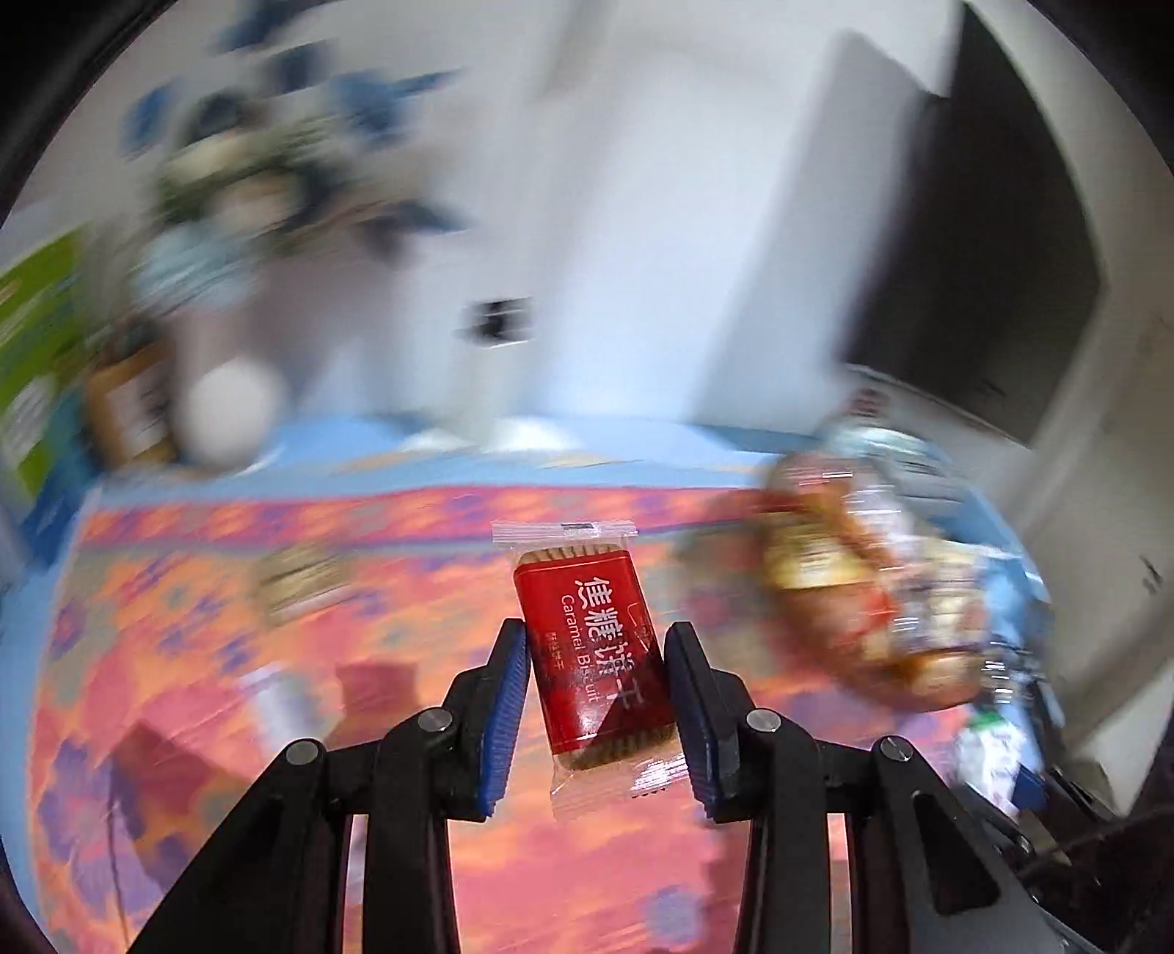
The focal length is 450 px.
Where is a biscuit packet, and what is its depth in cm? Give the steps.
Position in the image: (601, 677)
Opposite edges: (534, 669), (657, 642)
Apparent span = √((657 - 534)² + (669 - 642)²) = 126 px
Physical span ≈ 3.3 cm
Distance = focal length × physical span / apparent span = 450 × 3.3 / 126 = 11.8 cm
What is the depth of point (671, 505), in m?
0.383
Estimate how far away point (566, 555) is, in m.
0.128
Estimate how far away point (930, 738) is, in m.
0.268
